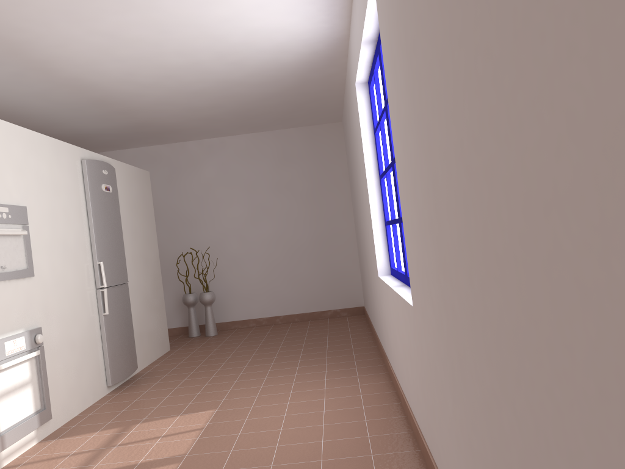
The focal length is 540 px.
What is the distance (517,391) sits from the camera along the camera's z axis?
0.99 meters

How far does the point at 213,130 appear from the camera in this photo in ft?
21.7

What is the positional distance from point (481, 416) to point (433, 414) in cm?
82

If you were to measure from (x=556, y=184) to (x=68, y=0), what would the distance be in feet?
10.0

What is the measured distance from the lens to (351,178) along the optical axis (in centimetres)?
626

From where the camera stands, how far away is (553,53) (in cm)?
67

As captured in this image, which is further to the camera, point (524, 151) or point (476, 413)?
point (476, 413)

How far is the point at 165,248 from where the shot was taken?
708 centimetres

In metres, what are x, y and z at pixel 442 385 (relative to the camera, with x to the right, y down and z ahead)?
(0.43, 0.50, 1.78)

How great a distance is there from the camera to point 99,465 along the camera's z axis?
9.29 ft

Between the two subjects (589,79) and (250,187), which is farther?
(250,187)

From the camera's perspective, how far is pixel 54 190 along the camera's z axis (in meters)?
3.89

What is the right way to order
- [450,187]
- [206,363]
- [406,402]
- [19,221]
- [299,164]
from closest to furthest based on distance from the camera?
[450,187] < [406,402] < [19,221] < [206,363] < [299,164]

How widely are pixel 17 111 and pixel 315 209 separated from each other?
3531 mm

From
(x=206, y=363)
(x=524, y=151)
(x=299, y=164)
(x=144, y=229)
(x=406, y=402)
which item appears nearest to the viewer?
(x=524, y=151)

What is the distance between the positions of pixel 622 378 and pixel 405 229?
1.63 metres

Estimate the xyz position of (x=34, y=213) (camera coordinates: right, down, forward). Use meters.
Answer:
(-1.84, -0.14, 3.59)

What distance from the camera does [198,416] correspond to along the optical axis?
136 inches

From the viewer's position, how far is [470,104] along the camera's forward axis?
3.49 feet

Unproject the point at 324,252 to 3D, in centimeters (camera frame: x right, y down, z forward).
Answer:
(15, 23, 701)

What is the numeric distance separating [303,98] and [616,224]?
5.23m

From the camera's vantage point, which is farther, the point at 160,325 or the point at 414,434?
the point at 160,325

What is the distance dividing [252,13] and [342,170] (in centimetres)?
371
